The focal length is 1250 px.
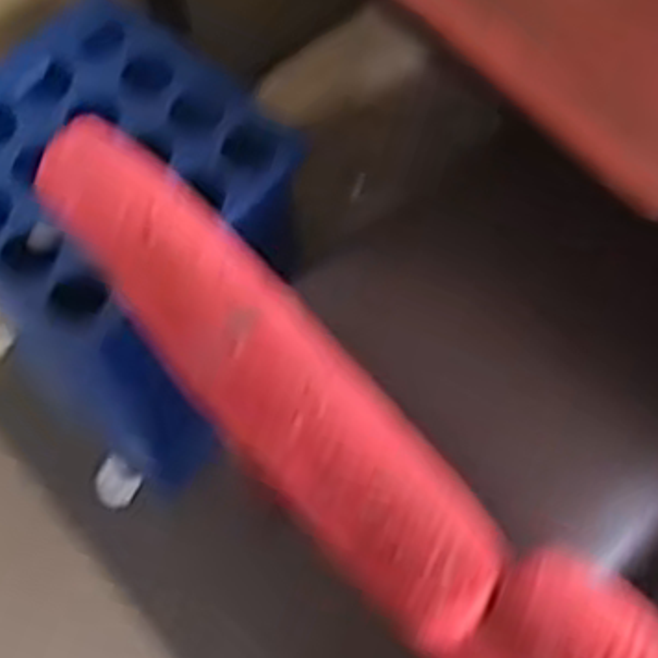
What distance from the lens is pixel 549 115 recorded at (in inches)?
45.11

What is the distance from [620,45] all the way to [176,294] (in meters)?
0.539

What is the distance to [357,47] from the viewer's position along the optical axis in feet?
6.126

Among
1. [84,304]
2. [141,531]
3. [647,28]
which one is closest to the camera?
[647,28]

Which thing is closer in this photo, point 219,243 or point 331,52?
point 219,243

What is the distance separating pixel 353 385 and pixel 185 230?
0.172m

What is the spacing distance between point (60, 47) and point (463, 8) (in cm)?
53.3

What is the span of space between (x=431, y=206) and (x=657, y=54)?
286 mm

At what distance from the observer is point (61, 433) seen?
5.909 feet

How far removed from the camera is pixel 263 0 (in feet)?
5.967

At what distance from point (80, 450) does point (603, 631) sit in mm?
1171

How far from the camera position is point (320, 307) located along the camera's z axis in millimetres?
1368

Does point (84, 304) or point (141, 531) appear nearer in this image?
point (84, 304)

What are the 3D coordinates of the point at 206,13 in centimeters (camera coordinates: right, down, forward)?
(-17.5, -44.8, 182.3)

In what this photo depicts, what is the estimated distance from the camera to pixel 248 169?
1362 millimetres

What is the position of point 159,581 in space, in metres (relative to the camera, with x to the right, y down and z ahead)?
(-0.232, 0.346, 1.708)

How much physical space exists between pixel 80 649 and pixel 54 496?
0.220m

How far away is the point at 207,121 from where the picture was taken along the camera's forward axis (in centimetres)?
142.3

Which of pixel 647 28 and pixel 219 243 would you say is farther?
pixel 647 28

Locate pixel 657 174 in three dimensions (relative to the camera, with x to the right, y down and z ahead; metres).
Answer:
(0.281, -0.132, 1.075)

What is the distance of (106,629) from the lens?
5.689 ft

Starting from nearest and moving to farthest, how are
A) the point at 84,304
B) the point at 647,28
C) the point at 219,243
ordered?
the point at 219,243 < the point at 647,28 < the point at 84,304

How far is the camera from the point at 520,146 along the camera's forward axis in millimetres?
1271
